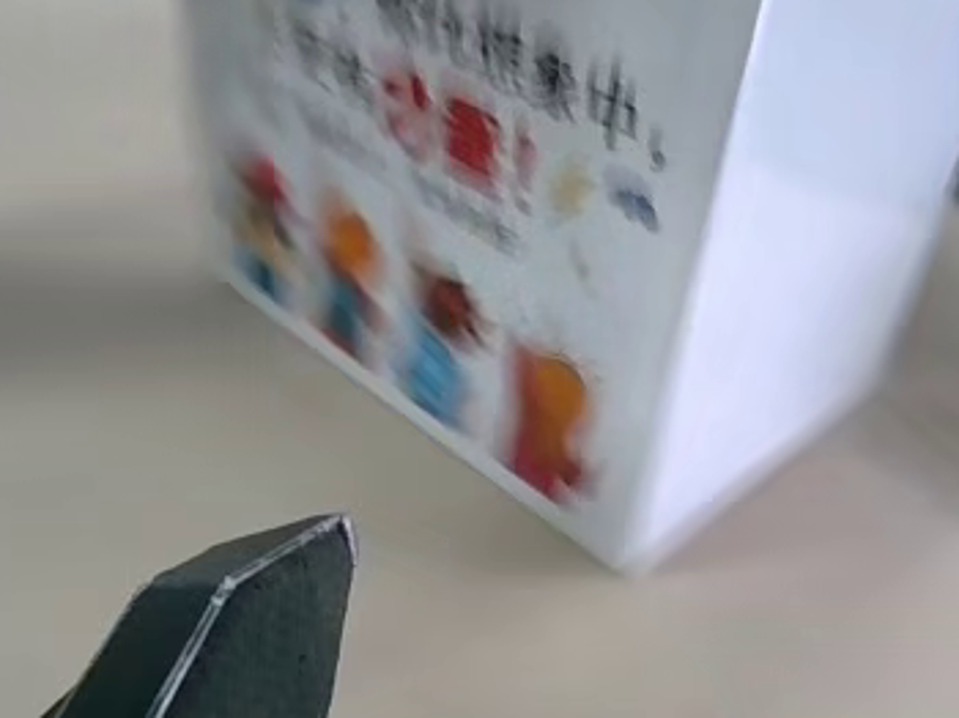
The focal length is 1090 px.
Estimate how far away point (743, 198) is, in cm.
19.6
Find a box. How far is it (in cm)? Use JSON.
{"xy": [574, 160], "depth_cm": 20.6}
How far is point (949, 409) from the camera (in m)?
0.323
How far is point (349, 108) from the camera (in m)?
0.242
